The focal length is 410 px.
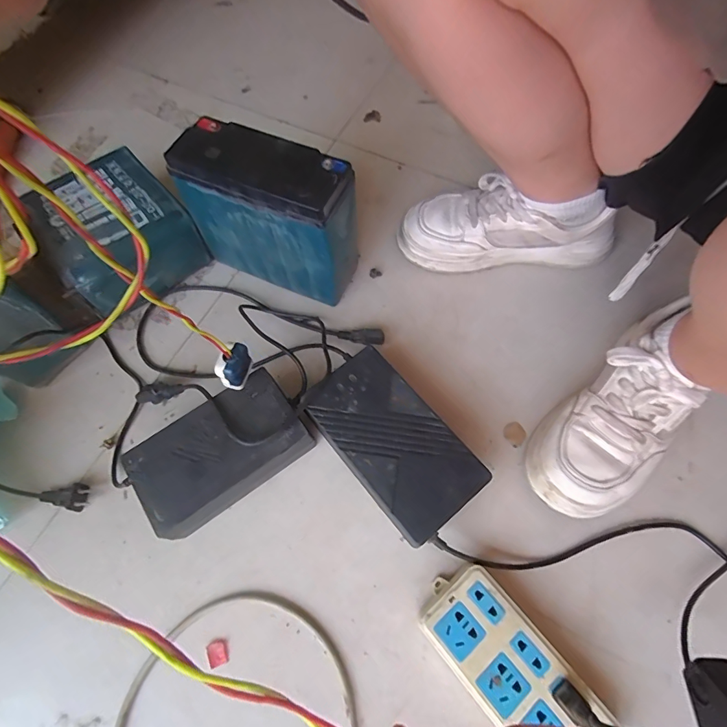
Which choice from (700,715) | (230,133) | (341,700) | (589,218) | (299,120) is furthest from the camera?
(299,120)

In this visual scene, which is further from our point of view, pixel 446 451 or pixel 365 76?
pixel 365 76

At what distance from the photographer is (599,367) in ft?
1.569

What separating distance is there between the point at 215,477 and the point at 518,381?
346 millimetres

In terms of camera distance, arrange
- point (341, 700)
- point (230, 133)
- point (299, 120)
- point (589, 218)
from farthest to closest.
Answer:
1. point (299, 120)
2. point (589, 218)
3. point (230, 133)
4. point (341, 700)

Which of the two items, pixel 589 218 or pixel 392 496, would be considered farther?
pixel 589 218

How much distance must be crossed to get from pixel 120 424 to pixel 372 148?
0.519 m

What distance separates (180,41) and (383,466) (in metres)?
0.758

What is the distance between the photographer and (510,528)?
1.380 ft

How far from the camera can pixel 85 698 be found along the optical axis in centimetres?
37.0

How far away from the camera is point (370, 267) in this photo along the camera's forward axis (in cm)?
54.3

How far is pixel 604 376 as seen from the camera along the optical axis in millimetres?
409

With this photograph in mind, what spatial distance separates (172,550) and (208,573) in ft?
0.149

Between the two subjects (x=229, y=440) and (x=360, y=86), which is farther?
(x=360, y=86)

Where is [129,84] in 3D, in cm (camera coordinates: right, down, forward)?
(-36.9, -43.9, 65.1)

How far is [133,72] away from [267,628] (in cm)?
81.1

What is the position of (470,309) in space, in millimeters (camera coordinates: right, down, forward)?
(135, -68, 520)

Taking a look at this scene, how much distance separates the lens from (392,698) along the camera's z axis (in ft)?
1.204

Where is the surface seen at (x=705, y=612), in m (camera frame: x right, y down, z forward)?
(0.301, 0.220, 0.364)

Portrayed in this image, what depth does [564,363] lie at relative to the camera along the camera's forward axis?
0.486 metres

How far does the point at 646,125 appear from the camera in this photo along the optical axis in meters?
0.300

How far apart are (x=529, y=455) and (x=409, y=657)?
8.84 inches

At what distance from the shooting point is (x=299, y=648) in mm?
384
